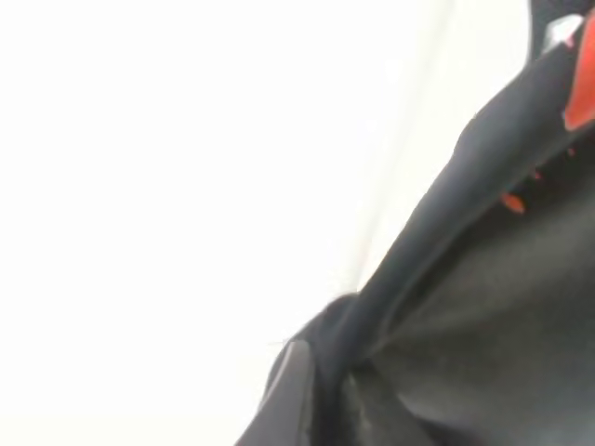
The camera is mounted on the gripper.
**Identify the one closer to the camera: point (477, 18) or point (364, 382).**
Going with point (364, 382).

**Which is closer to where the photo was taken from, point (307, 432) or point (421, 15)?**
Going with point (307, 432).

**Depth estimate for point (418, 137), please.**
Roughly 42 centimeters from the viewpoint.

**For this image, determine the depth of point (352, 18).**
Point (352, 18) sits about 42 centimeters away.

